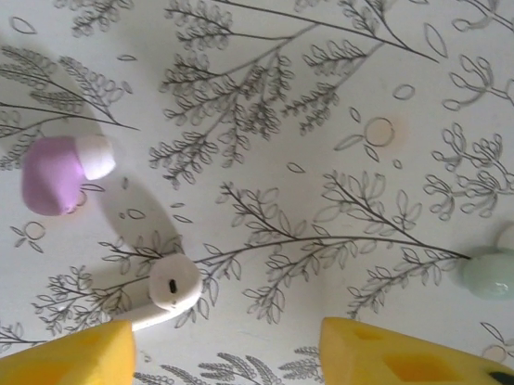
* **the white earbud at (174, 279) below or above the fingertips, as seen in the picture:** above
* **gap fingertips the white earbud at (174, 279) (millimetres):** 25
